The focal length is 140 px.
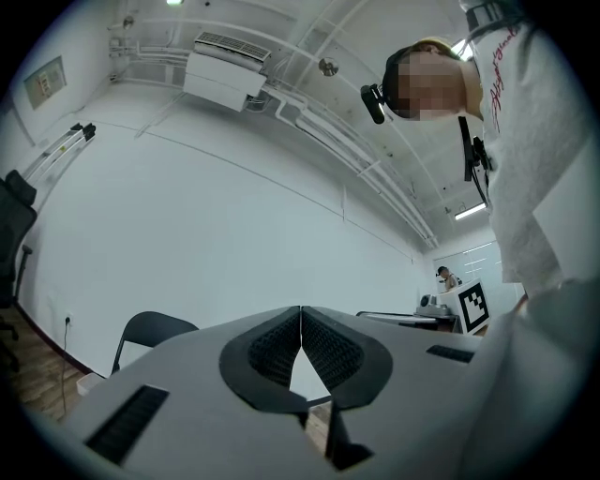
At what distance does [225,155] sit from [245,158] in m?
0.21

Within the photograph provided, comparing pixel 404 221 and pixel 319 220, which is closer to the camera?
pixel 319 220

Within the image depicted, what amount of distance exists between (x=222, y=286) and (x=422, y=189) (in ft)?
14.29

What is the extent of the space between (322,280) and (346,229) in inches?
31.62

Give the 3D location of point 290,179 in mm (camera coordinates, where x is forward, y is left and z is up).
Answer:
(1550, 115, 674)

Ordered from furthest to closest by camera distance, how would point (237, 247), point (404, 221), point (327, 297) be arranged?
point (404, 221) > point (327, 297) > point (237, 247)

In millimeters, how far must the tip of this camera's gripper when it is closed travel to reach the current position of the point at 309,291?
1218

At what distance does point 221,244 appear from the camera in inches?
38.67

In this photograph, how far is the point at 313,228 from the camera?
1501 millimetres

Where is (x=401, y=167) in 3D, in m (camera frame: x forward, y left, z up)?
(2.483, -2.191, 1.532)

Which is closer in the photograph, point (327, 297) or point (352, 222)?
point (327, 297)

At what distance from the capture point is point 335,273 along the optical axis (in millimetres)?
1470

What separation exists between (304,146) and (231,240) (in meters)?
1.77

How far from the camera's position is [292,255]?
1.26 metres

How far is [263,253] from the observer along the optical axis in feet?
3.72

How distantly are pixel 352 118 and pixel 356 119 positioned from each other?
68 mm

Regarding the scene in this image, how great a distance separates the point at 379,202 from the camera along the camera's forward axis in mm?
2704

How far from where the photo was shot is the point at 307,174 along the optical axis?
1.74 m

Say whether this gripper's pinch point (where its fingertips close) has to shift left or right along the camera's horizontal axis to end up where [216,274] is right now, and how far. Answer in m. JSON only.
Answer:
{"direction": "left", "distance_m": 0.601}

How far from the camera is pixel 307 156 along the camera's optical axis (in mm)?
1878

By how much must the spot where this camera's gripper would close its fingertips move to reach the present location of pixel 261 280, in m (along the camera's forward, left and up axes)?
(0.944, 0.312, -0.279)

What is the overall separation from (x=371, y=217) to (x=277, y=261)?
1.90m

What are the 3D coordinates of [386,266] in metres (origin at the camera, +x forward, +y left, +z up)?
(2.100, -1.427, -0.473)

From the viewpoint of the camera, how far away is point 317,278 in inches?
52.36

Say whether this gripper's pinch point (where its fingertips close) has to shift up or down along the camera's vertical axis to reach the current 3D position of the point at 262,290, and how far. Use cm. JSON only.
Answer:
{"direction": "down", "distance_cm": 34.9}

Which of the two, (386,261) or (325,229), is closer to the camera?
(325,229)

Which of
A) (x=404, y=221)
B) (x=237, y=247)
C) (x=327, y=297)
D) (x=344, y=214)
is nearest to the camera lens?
(x=237, y=247)
